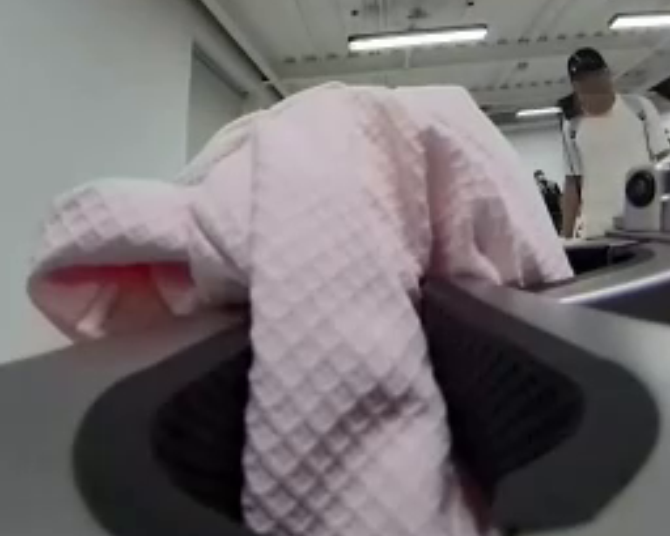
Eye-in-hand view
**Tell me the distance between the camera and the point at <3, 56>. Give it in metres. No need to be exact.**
1.1 m

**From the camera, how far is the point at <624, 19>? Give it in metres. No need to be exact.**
2.3 m

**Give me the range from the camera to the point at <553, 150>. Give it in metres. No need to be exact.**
3.7 m

